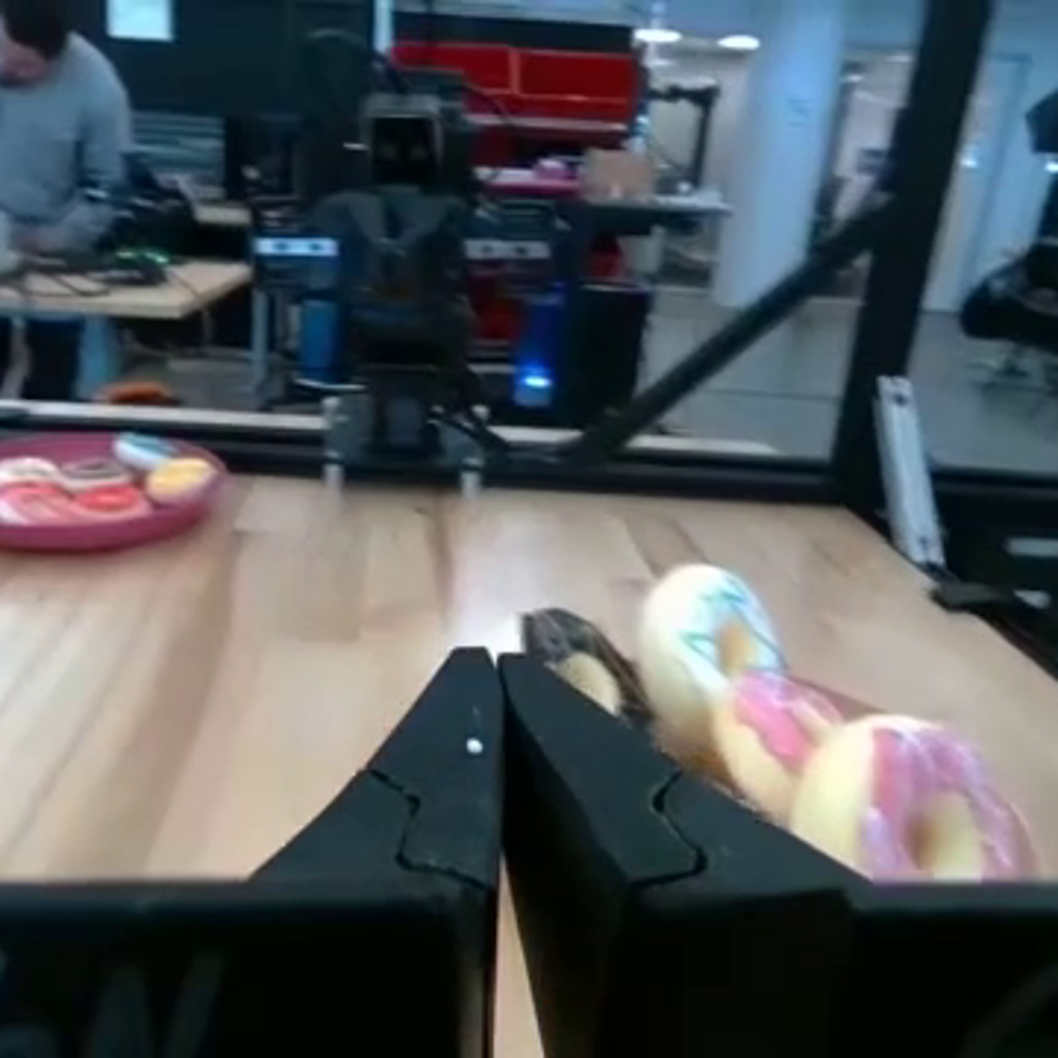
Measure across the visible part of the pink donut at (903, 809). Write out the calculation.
True span ≈ 6.7 cm
Opposite edges: (794, 799), (1003, 799)
Span in the image = 1003 - 794 = 209 px
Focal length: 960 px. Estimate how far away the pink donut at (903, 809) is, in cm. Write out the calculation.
Depth = focal length * true span / span in the image = 960 * 6.7 / 209 = 30.8 cm
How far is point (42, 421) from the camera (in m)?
0.821
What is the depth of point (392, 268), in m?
0.551
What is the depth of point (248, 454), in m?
0.763
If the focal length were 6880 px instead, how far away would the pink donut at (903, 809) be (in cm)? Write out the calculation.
Depth = focal length * true span / span in the image = 6880 * 6.7 / 209 = 220.6 cm
